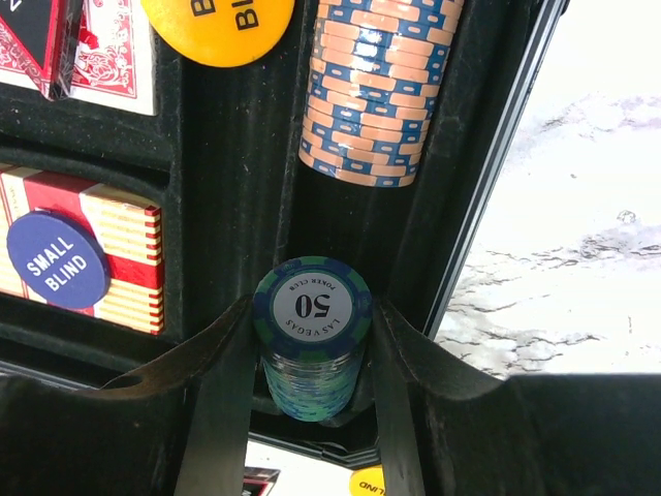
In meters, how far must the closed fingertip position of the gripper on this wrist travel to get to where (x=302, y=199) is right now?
0.04

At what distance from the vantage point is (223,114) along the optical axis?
6.12 inches

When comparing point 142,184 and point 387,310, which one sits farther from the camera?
point 142,184

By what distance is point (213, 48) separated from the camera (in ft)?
0.43

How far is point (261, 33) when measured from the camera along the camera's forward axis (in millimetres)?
132

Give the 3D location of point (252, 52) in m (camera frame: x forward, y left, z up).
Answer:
(0.134, 0.027, 0.066)

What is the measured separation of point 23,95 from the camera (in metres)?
0.15

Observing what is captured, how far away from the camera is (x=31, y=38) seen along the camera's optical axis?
13.2cm

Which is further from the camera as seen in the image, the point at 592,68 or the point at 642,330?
the point at 642,330

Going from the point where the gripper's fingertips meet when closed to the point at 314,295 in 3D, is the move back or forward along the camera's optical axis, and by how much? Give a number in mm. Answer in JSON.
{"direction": "back", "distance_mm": 20}

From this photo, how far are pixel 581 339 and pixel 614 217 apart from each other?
6.1cm

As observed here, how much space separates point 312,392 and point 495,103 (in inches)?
4.11

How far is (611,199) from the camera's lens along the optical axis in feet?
0.51

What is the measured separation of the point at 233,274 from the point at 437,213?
0.10 metres

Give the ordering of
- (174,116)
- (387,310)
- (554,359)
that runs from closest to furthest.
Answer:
(387,310)
(174,116)
(554,359)

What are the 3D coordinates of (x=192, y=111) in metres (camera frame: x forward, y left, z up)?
(0.146, 0.051, 0.051)

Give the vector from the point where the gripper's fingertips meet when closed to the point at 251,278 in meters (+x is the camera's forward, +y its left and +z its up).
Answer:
(0.041, 0.033, 0.007)

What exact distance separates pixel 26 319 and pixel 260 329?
14.3 cm

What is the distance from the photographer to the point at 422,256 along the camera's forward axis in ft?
0.45

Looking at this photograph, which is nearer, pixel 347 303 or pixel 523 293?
pixel 347 303

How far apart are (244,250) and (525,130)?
0.12 meters

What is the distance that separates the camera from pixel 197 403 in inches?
2.59

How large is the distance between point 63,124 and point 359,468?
0.646 feet

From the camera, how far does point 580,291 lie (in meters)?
0.17

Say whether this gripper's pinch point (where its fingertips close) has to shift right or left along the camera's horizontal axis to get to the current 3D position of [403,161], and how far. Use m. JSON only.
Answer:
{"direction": "right", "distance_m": 0.026}

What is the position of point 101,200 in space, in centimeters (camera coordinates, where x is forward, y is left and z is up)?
(16.2, 9.3, 2.0)

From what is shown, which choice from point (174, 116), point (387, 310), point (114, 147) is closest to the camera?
point (387, 310)
